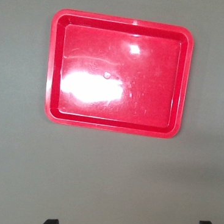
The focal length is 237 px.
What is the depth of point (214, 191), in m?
0.645
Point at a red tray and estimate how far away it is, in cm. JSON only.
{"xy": [120, 72], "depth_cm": 58.8}
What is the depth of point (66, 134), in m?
0.613
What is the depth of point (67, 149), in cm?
62.0
